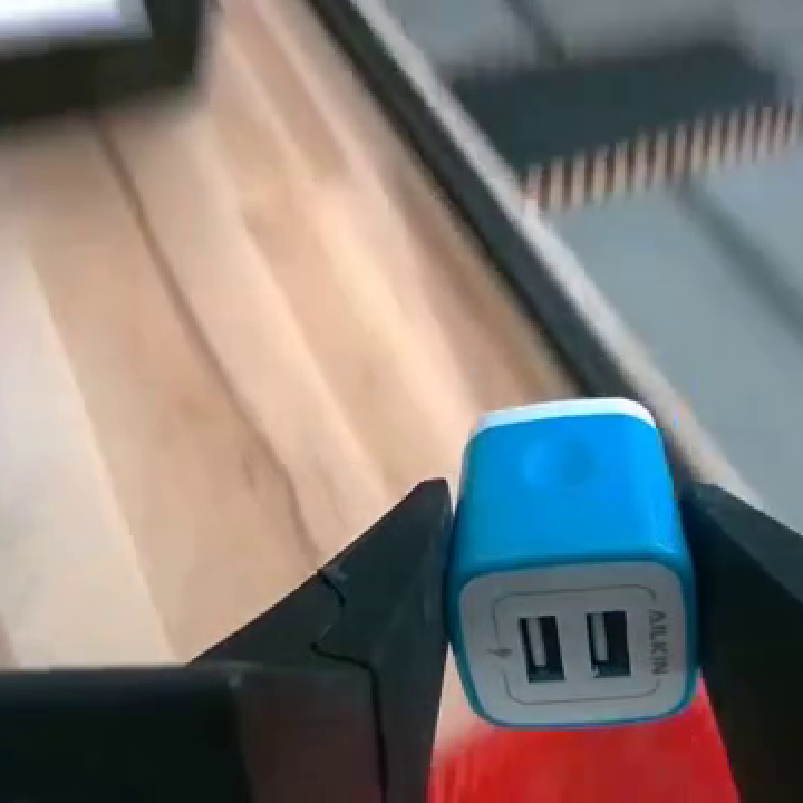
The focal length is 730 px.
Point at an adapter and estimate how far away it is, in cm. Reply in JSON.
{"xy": [569, 594], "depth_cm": 8.8}
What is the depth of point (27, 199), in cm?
32.3
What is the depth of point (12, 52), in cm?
29.1
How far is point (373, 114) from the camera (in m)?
0.404
